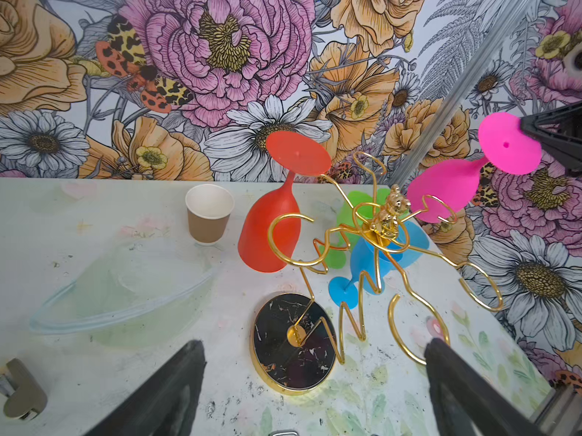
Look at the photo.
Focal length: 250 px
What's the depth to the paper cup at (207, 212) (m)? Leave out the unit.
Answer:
0.476
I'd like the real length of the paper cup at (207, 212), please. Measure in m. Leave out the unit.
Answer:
0.110
